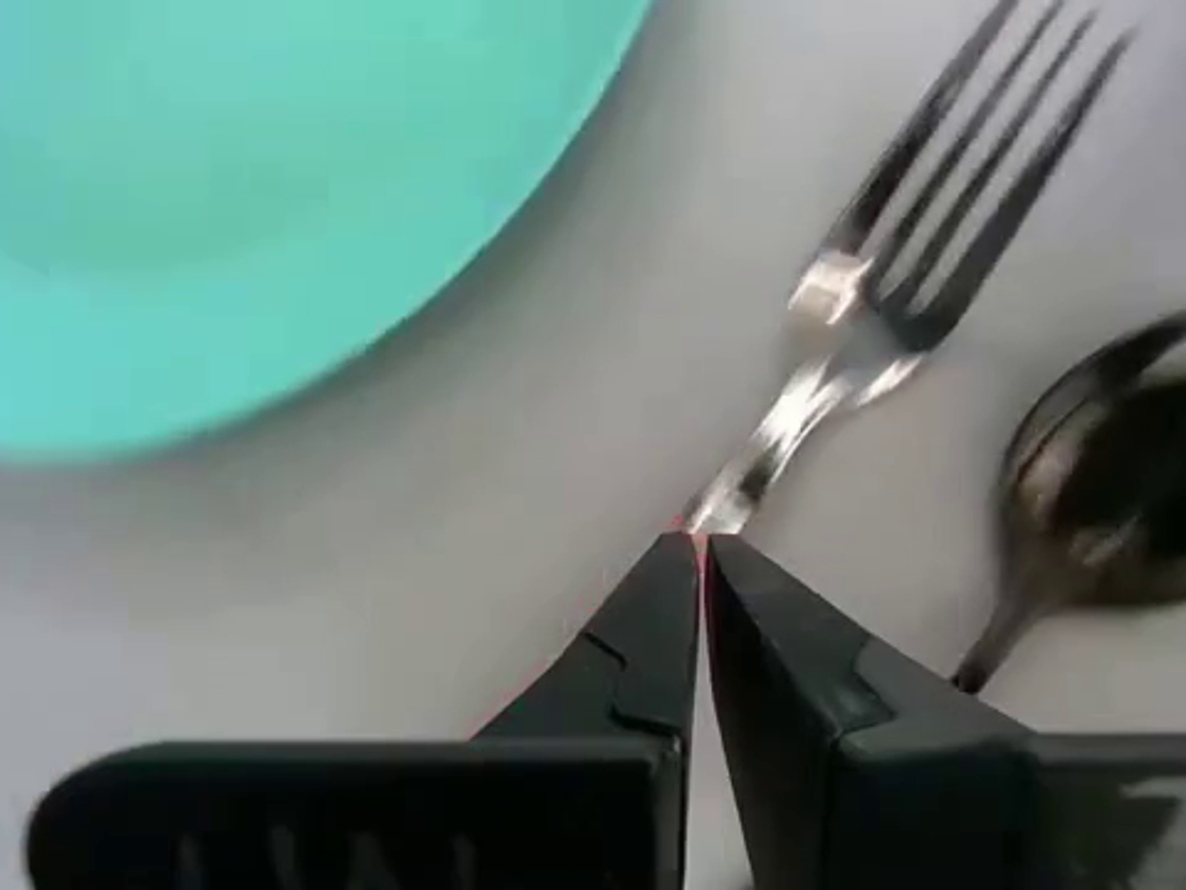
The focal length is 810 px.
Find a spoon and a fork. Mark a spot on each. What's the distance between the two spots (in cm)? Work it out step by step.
Spoon: pixel (1160, 466), depth ≈ 11.2 cm
Fork: pixel (861, 354), depth ≈ 13.0 cm
Gap across the image ≈ 4.1 cm
Depth gap = 13.0 - 11.2 = 1.8 cm
Straight-line distance = √(gap across the image² + depth gap²) = √(4.1² + 1.8²) = 4.5 cm
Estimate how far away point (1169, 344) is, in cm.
11.3
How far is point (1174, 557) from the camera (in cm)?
11.3
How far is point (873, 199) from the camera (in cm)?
13.3
